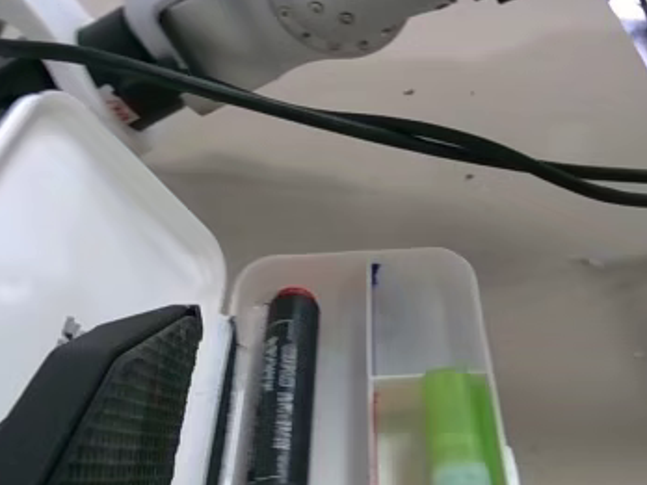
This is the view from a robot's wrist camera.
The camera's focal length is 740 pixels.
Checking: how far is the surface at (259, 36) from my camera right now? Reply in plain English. Roughly 294 millimetres from the viewpoint.
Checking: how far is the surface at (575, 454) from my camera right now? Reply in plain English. Roughly 207 millimetres from the viewpoint.
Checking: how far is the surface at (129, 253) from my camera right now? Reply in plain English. Roughly 230 millimetres from the viewpoint.
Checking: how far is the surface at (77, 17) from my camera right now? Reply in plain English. Roughly 312 millimetres from the viewpoint.
